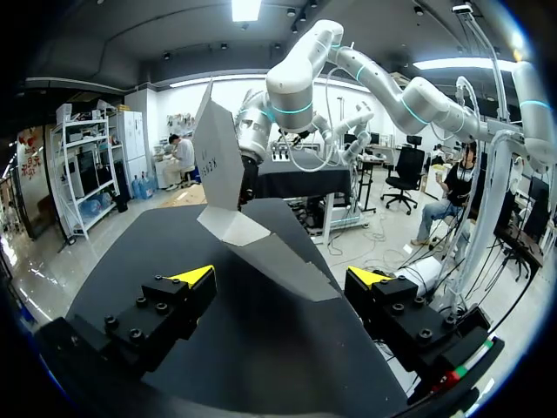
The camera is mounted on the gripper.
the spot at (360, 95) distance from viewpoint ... 4.7 m
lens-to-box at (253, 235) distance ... 0.2 m
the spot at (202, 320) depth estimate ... 0.3 m
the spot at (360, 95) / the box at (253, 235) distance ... 6.2 m
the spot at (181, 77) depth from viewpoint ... 3.4 m
